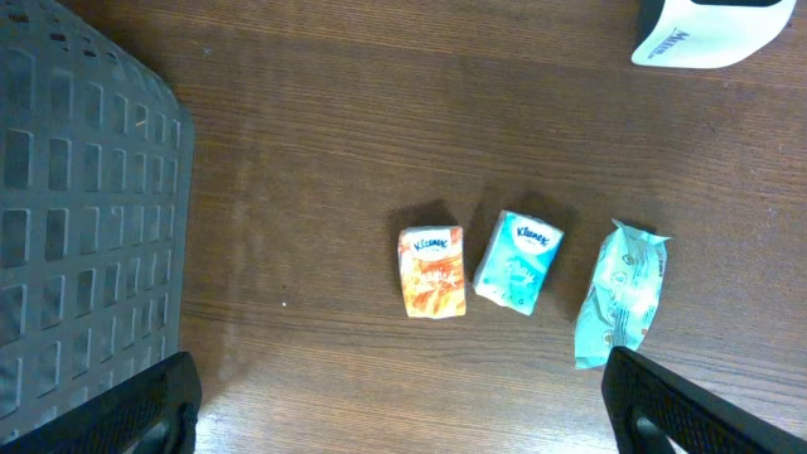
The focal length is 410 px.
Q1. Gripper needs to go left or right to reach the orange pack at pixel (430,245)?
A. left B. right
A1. B

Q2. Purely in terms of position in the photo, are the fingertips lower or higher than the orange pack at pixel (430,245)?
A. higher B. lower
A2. B

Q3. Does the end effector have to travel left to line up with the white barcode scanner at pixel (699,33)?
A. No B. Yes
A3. A

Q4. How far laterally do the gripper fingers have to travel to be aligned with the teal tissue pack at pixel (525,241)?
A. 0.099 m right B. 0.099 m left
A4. A

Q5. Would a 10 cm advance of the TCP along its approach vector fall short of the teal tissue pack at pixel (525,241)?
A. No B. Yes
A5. B

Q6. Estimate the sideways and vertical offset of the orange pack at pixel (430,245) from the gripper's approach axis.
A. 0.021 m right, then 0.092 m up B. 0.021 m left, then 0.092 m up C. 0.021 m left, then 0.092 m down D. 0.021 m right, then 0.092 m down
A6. D

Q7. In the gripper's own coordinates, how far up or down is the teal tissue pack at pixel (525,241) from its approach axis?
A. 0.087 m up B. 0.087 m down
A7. B

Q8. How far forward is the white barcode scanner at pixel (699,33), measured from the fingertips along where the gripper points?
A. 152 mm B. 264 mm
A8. B

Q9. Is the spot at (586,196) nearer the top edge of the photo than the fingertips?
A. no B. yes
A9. B

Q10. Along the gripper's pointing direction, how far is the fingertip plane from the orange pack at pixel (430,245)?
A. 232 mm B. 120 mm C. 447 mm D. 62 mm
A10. A

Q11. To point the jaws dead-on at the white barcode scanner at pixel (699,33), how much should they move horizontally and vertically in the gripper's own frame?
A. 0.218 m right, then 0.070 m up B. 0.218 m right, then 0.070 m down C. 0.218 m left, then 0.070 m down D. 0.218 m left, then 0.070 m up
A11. A

